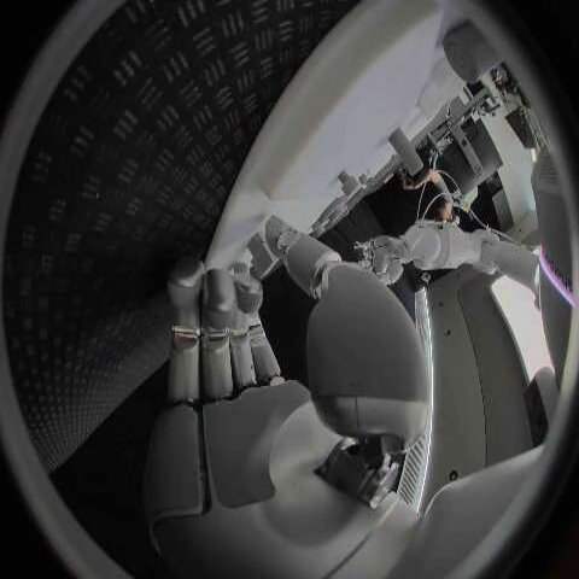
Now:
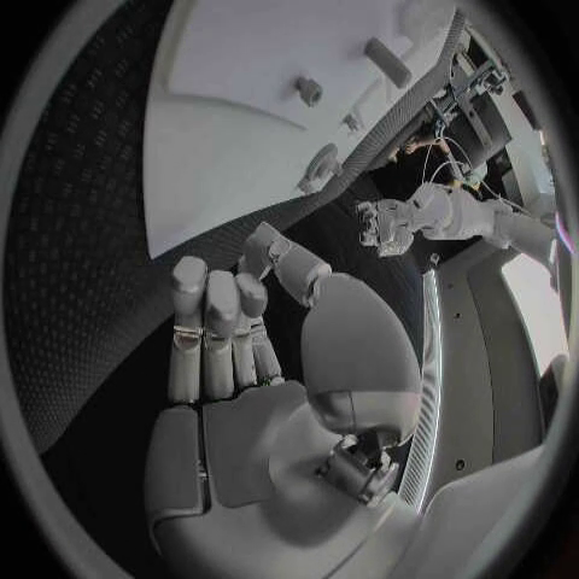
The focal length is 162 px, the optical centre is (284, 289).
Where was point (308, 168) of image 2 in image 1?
[323, 215]
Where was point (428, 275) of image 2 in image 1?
[420, 294]
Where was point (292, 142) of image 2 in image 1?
[319, 204]
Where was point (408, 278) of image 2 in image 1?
[400, 298]
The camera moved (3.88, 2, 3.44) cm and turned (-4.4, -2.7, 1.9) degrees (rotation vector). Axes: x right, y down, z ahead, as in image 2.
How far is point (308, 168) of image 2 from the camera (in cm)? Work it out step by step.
Match in image 1: (323, 215)
Lens distortion: too large to triangulate
Depth by eye ≈ 20.9 cm
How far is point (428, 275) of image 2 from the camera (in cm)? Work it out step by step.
Match in image 1: (420, 294)
Lens distortion: too large to triangulate
Depth by eye ≈ 196.0 cm
